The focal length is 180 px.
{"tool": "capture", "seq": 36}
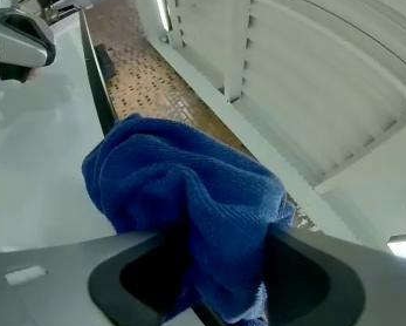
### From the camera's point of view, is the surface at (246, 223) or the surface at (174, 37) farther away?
the surface at (174, 37)

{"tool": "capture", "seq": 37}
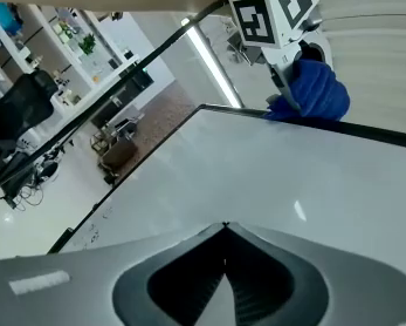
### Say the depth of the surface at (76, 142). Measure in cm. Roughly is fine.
366 centimetres

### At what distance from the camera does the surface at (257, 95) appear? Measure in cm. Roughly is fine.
197 centimetres

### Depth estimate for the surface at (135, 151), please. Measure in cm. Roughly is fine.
410 centimetres

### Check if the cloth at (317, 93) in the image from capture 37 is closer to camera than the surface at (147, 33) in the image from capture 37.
yes

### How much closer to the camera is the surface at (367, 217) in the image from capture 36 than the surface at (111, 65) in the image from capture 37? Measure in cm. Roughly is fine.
51 centimetres

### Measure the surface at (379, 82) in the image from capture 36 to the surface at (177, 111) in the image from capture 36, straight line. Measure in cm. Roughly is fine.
189 centimetres

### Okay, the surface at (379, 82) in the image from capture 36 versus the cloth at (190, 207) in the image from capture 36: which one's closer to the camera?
the cloth at (190, 207) in the image from capture 36

